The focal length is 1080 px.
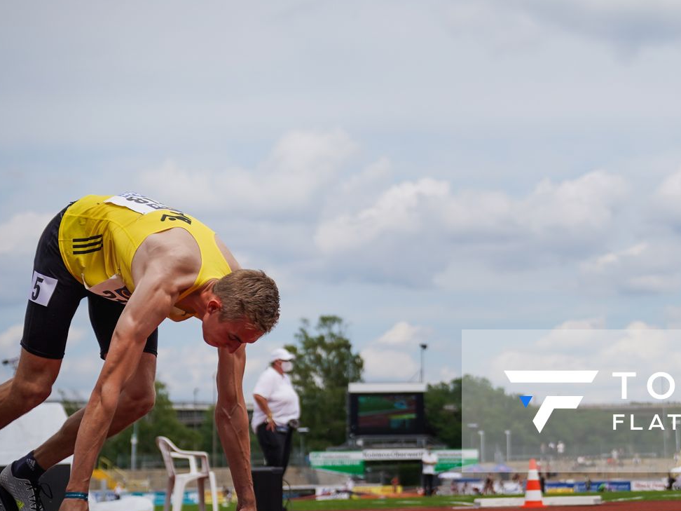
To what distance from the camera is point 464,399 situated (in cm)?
3264

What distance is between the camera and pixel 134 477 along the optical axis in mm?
52611

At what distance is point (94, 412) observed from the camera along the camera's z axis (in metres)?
5.50

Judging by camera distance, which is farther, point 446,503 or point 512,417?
point 512,417

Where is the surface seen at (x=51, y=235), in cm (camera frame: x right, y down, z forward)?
(-163, -12, 638)

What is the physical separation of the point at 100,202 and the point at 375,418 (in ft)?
134

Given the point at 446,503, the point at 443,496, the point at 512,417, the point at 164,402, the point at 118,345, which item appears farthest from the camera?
the point at 164,402

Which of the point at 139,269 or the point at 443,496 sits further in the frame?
the point at 443,496

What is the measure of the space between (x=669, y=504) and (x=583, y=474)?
13.2 metres

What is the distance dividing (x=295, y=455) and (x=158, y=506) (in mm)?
26035

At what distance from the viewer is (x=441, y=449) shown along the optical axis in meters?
63.5

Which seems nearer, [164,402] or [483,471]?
[483,471]

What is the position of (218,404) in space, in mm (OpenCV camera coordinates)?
(-693, 857, 6402)

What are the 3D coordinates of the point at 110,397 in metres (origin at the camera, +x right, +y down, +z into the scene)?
(-1.13, 0.70, 5.53)

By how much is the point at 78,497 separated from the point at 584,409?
24.6 m

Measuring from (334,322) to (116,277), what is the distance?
2579 inches

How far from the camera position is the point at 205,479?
14.7 meters

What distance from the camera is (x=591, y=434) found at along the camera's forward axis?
2787 cm

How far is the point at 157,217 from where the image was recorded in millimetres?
5980

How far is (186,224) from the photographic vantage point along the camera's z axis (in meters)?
6.04

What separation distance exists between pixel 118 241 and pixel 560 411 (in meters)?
25.3

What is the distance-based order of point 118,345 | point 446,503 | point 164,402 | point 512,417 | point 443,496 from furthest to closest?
point 164,402
point 512,417
point 443,496
point 446,503
point 118,345

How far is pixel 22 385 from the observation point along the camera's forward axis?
6.31 meters
